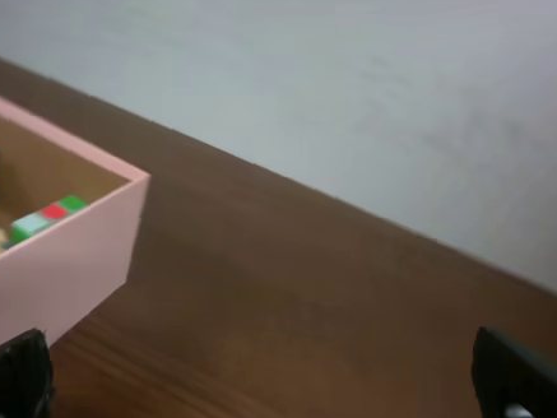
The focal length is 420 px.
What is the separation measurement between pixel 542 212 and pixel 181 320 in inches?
20.84

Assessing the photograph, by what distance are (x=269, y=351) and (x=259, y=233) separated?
16.5 centimetres

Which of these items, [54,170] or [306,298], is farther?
[306,298]

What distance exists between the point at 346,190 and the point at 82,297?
435mm

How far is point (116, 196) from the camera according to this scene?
25.9 centimetres

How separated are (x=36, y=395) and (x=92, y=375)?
0.647ft

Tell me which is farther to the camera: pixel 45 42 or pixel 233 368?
pixel 45 42

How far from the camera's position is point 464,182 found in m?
0.600

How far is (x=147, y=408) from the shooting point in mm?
256

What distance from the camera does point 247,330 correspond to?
34.3cm

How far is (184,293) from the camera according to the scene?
35.1cm

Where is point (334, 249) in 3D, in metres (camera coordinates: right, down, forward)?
(0.067, 0.049, 0.509)

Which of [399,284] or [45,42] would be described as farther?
[45,42]

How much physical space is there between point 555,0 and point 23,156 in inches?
23.19

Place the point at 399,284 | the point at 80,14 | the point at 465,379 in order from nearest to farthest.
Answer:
the point at 465,379 < the point at 399,284 < the point at 80,14

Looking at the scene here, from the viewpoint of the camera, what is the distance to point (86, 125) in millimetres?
547

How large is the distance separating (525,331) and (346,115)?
34.9cm

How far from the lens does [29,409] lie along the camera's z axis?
0.274 feet

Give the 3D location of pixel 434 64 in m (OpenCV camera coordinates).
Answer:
(0.199, -0.187, 0.542)

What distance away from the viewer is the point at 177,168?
1.758ft

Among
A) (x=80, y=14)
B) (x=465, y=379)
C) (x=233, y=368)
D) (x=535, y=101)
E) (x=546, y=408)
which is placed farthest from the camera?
(x=80, y=14)

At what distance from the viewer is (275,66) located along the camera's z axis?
574mm

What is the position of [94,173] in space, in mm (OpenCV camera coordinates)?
(-138, -26, 300)
